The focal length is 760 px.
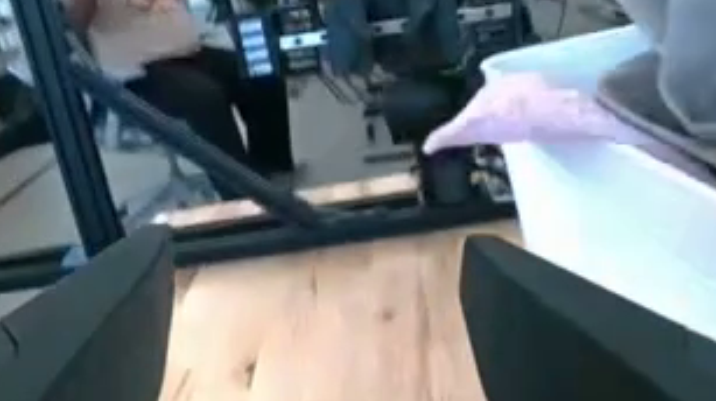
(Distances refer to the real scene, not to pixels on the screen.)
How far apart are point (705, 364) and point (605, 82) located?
19.7 cm

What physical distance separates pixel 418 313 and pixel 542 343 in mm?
547

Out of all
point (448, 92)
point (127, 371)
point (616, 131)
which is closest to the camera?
point (127, 371)

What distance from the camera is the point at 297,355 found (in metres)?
0.599

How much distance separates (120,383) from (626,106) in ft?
0.671

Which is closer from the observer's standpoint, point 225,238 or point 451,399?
point 451,399

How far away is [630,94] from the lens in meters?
0.252

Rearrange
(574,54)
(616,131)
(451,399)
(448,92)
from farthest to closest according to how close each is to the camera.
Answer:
1. (448,92)
2. (451,399)
3. (574,54)
4. (616,131)

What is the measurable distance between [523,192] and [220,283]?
1.544 feet

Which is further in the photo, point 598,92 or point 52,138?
point 52,138

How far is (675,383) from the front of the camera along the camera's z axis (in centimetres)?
7.0

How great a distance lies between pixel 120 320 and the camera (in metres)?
0.082

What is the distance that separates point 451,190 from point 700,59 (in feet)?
1.856

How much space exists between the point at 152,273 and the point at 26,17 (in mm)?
748

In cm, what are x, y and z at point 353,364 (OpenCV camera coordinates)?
(-0.6, 12.1, 57.3)

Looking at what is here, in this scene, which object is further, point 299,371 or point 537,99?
point 299,371

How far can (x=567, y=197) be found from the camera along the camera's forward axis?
0.290 m

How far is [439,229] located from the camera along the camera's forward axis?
0.782 metres

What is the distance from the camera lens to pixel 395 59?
58.4cm

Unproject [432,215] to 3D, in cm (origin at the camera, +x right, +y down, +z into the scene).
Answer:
(7.1, 1.4, 78.2)

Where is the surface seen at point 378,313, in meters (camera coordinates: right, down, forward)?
(0.015, 0.093, 0.641)

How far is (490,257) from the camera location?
0.332 ft

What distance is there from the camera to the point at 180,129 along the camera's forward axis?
0.805m
